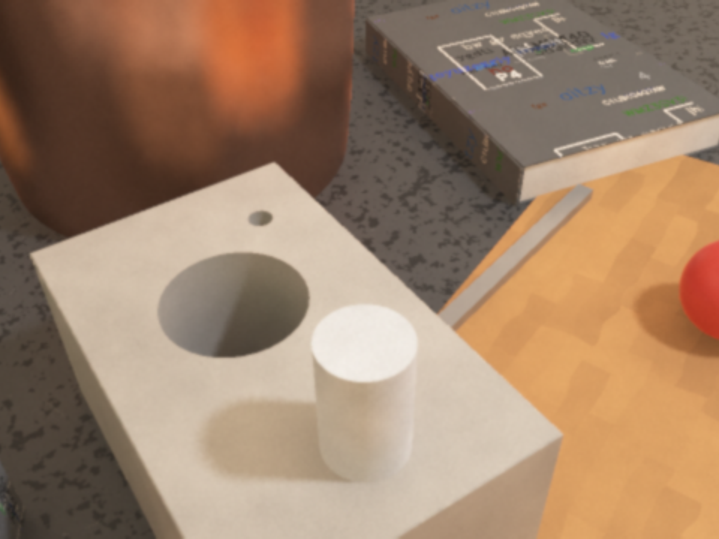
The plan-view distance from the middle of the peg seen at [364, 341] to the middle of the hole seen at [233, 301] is 2.7 inches.
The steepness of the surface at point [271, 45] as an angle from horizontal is 89°.
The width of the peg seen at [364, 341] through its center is 1.0 inches.
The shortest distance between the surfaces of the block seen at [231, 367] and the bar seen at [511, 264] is 0.6 inches.
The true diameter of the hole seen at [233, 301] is 1.9 inches.
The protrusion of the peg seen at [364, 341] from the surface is 1.5 inches.
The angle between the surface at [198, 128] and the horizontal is 88°.
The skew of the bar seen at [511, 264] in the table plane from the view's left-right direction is 50°.
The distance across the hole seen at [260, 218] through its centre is 0.4 inches.
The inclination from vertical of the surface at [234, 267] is 0°.
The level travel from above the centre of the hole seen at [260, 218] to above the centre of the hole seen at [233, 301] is 1.7 inches.
